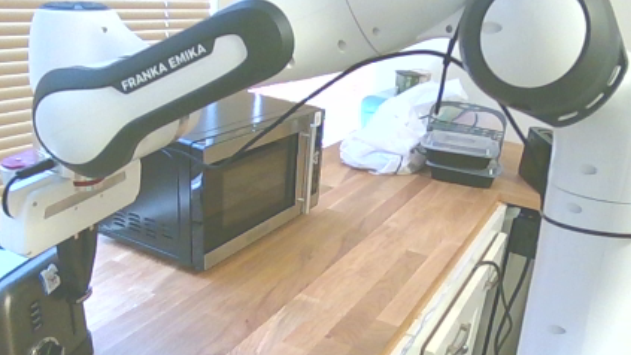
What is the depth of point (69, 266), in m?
0.732
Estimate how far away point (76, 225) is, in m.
0.692
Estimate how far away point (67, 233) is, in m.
0.682
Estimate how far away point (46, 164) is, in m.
0.633
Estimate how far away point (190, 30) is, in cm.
47.3
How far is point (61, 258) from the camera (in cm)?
72.9
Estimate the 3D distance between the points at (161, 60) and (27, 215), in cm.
25.2
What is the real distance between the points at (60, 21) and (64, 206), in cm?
20.0
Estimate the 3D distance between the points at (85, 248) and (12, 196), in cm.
14.5
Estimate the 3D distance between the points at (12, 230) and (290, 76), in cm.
34.7
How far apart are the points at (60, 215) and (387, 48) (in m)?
0.411
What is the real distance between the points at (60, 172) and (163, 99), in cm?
22.0
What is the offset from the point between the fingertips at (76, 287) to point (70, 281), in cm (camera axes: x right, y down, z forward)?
0.0, -0.9, -1.7
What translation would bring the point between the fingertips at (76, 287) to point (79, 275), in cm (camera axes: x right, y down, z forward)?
1.4, -1.6, -2.3
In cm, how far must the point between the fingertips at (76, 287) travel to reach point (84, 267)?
3.5
